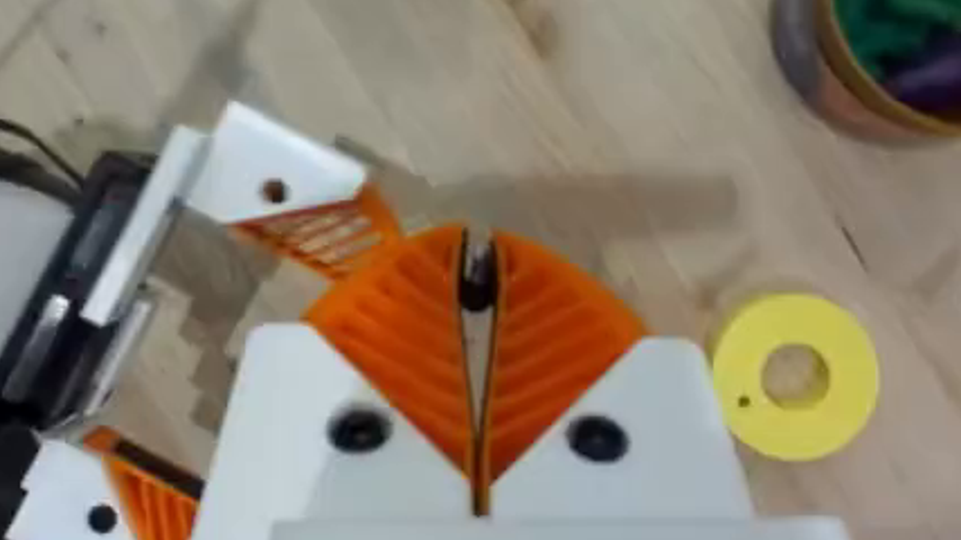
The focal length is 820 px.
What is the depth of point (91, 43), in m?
0.459
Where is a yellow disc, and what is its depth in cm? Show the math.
Location: (800, 428)
Endpoints: (795, 295), (795, 460)
Apparent size = 460 - 295 = 165 px
Real size ≈ 8.9 cm
Depth = focal length * real size / apparent size = 820 * 8.9 / 165 = 44.2 cm
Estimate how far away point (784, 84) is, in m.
0.452
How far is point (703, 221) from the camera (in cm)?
45.5
